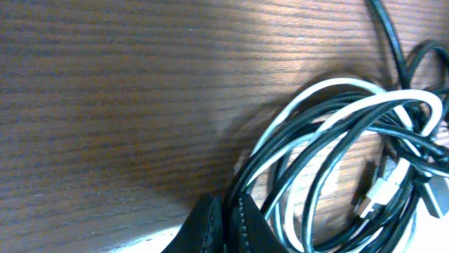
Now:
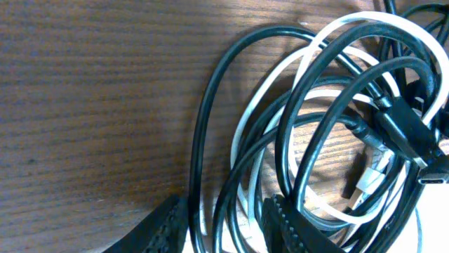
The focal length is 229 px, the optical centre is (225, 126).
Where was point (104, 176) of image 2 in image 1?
[44, 166]
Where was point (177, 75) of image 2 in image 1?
[135, 50]
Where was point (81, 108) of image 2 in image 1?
[9, 84]
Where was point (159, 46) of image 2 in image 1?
[111, 13]
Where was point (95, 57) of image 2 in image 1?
[26, 22]
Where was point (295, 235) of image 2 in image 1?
on the gripper
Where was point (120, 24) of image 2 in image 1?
out of view
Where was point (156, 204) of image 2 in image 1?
on the gripper
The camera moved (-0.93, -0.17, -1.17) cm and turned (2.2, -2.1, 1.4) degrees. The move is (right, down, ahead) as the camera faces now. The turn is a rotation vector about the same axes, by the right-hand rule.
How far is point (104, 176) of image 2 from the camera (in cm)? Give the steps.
Match in image 1: (44, 166)
Lens distortion: small
Without the rotation = (44, 166) rotated by (-2.2, 2.1, -1.4) degrees = (57, 178)
Disparity in x = 57 − 104 = -47 px
Pixels from centre = 57 − 225 = -168 px
Depth = (focal length × move right − pixels from centre × move ahead) ÷ disparity = (229 × (-0.93) − (-168) × (-1.17)) ÷ (-47) = (-212.97 − 196.56) ÷ (-47) = -409.53 ÷ (-47) = 8.7 cm
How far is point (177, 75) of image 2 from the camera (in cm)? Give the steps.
Match in image 1: (135, 50)
Lens distortion: small
Without the rotation = (135, 50) rotated by (-2.2, 2.1, -1.4) degrees = (144, 63)
Disparity in x = 144 − 177 = -33 px
Pixels from centre = 144 − 225 = -81 px
Depth = (focal length × move right − pixels from centre × move ahead) ÷ disparity = (229 × (-0.93) − (-81) × (-1.17)) ÷ (-33) = (-212.97 − 94.77) ÷ (-33) = -307.74 ÷ (-33) = 9.3 cm
